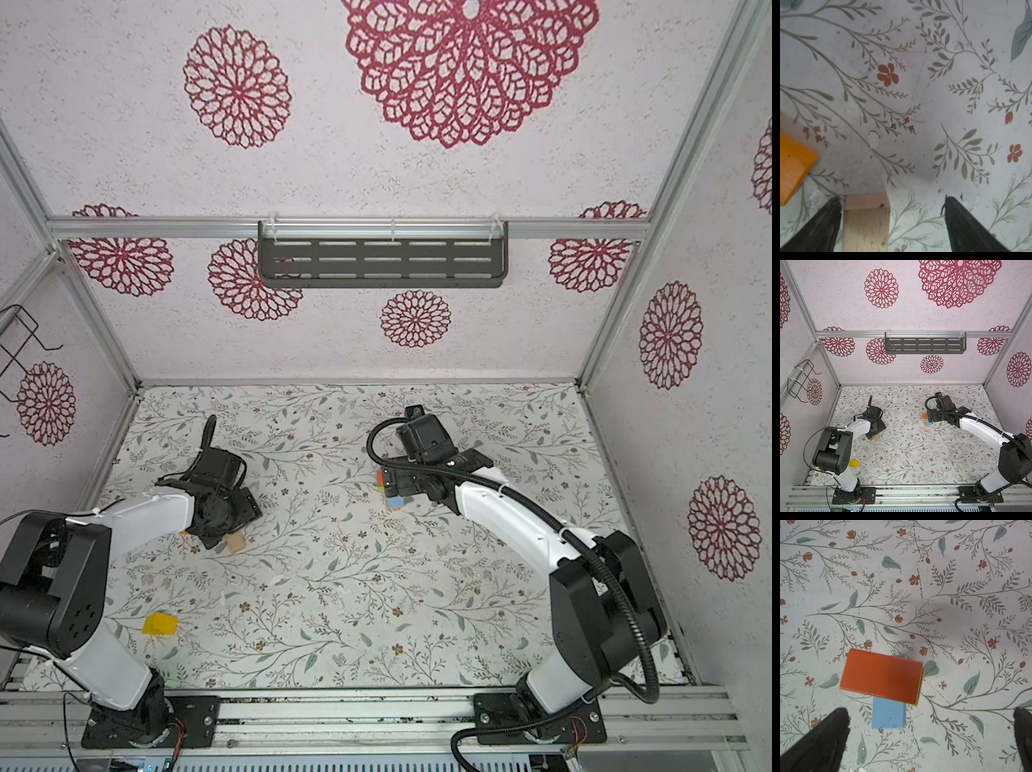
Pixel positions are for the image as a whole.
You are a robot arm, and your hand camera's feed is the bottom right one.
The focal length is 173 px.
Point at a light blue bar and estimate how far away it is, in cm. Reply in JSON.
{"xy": [889, 715], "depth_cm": 15.6}
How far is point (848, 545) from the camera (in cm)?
27.4
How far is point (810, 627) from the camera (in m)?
0.25
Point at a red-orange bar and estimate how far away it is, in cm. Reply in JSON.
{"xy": [881, 676], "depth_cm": 13.4}
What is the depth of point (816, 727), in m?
0.08
